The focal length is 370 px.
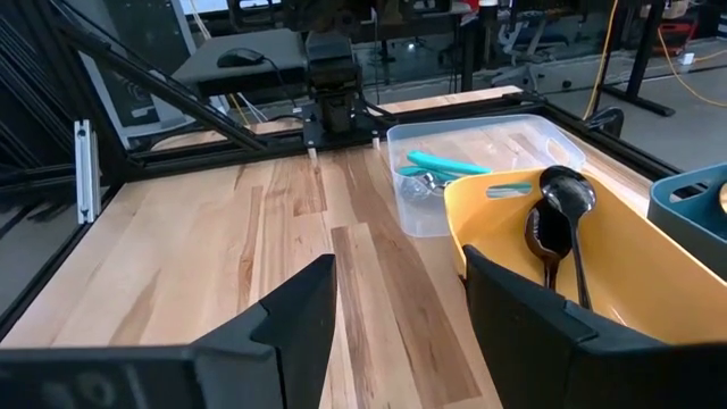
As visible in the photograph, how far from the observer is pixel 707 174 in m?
0.334

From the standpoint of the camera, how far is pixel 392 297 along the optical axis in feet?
1.126

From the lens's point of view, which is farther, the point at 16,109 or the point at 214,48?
the point at 16,109

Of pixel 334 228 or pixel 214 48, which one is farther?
pixel 214 48

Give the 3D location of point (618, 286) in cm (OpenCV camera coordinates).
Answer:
(20.4, 6.8, 30.2)

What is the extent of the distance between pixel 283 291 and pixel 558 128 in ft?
2.131

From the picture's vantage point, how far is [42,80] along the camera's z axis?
213.3 cm

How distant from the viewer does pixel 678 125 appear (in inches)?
95.90

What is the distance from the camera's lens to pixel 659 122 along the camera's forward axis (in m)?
2.493

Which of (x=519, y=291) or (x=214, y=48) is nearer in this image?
(x=519, y=291)

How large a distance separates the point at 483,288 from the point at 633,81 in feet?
11.608

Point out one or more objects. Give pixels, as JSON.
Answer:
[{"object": "clear tray", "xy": [426, 210]}]

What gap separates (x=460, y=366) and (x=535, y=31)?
332.3 cm

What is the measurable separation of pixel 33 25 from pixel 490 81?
3344 millimetres

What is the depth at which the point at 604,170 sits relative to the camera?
48.7cm

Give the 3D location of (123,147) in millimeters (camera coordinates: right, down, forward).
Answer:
(-385, -89, 569)

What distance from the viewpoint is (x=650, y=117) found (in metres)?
2.574

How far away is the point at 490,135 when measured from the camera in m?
0.615
